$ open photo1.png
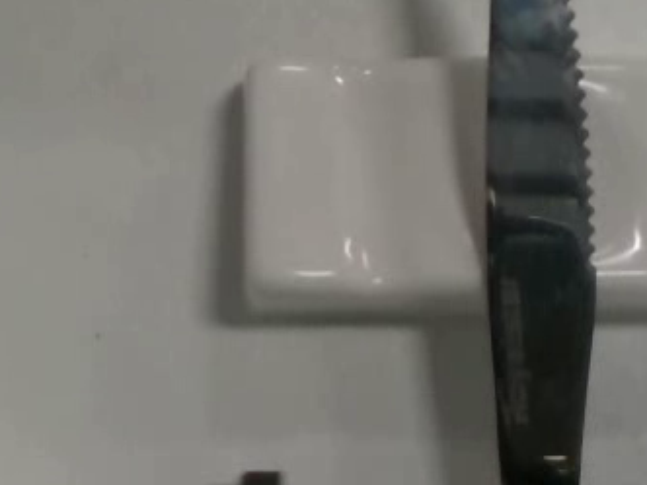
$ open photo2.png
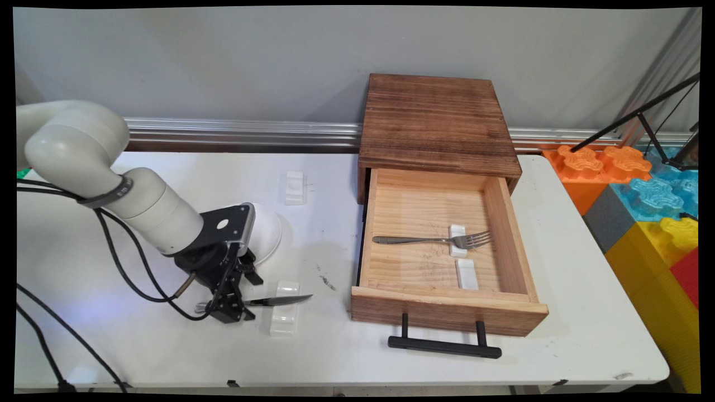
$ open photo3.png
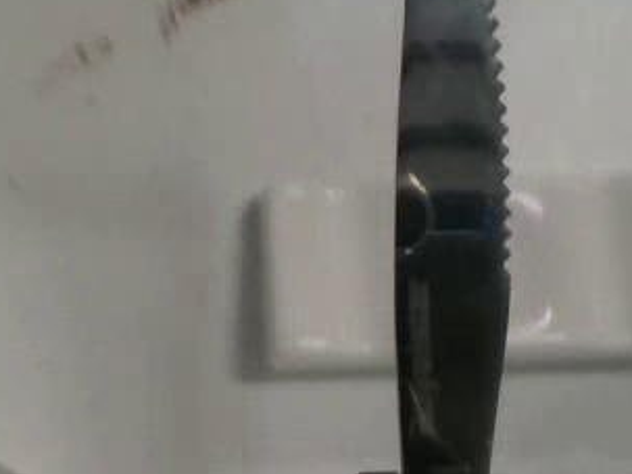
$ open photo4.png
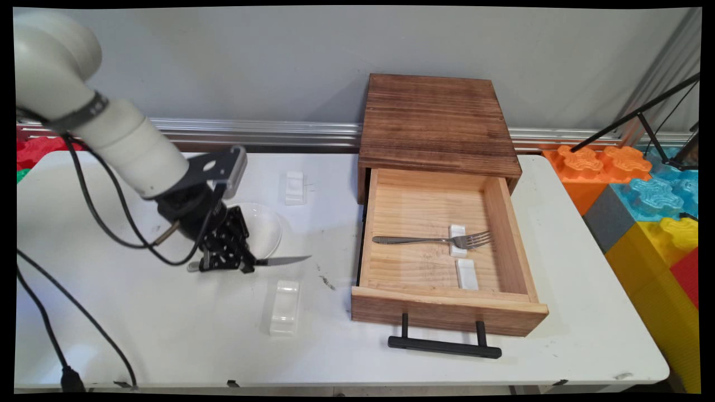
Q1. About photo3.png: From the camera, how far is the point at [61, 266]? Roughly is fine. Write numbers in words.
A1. thirty centimetres

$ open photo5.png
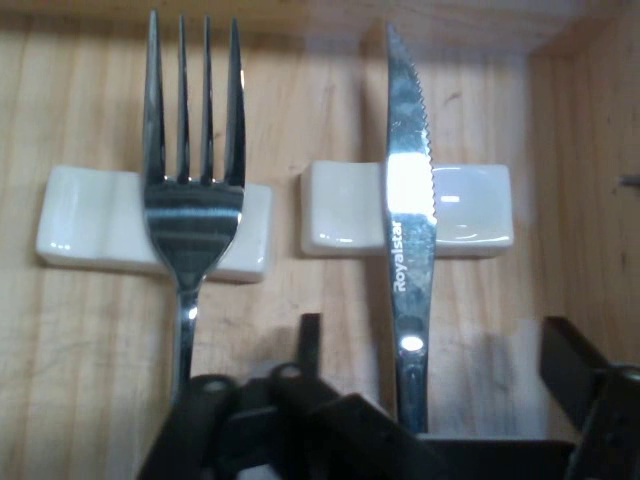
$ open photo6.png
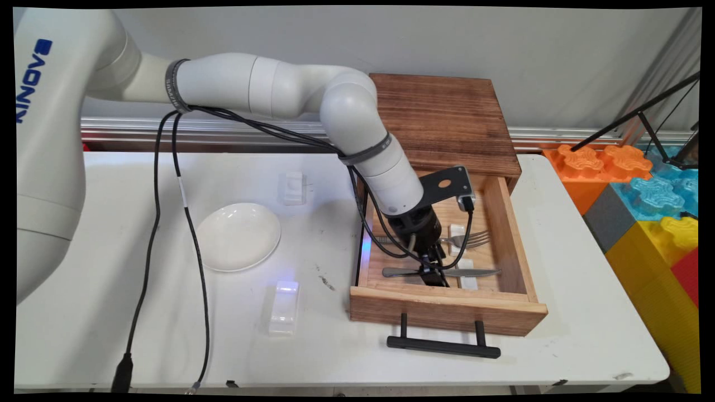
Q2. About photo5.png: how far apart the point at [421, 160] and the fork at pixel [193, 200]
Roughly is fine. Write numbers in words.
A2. eight centimetres

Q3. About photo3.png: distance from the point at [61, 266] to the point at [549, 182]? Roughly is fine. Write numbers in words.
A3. twelve centimetres

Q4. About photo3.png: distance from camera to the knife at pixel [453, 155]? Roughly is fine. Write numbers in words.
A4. seventeen centimetres

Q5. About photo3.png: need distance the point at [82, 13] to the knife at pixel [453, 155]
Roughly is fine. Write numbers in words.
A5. seventeen centimetres

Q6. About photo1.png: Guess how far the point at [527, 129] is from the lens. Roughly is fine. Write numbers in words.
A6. twenty centimetres

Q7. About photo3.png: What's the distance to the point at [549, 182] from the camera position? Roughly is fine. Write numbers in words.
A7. thirty centimetres

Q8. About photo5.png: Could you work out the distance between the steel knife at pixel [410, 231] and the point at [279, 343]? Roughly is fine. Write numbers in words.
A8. six centimetres

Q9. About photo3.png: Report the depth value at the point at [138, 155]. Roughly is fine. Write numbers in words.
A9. thirty-one centimetres

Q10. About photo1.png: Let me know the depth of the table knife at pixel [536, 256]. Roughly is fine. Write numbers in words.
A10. twenty centimetres

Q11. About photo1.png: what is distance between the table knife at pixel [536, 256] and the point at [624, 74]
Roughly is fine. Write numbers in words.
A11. four centimetres

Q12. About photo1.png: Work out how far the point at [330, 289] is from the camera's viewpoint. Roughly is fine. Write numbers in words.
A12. twenty centimetres

